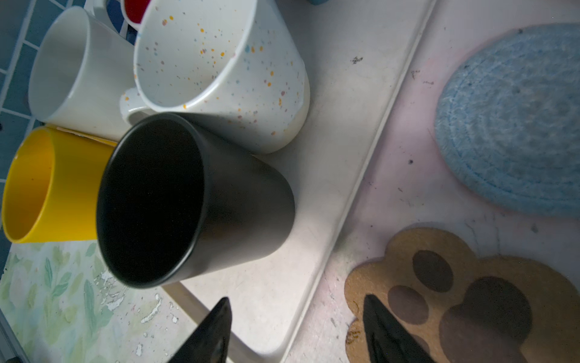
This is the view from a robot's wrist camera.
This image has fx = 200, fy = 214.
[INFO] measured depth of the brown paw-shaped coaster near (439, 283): 12.8 cm
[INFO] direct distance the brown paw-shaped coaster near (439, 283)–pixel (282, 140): 13.8 cm
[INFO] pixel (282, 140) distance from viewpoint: 15.8 cm
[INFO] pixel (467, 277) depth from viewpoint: 12.3 cm
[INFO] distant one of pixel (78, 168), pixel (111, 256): pixel (78, 168)
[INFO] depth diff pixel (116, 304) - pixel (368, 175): 9.4 cm
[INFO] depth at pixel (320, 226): 16.2 cm
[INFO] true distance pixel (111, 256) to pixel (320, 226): 12.8 cm
